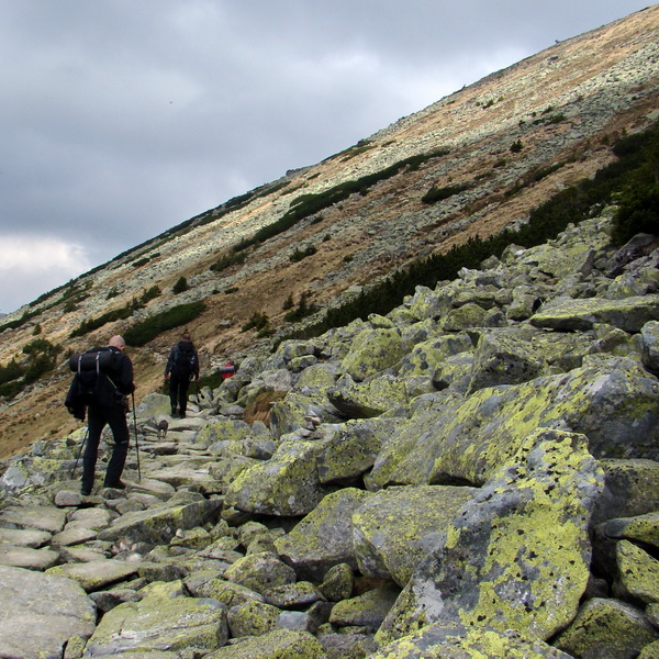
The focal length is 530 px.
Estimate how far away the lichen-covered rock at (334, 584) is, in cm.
391.3
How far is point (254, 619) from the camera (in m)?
3.69
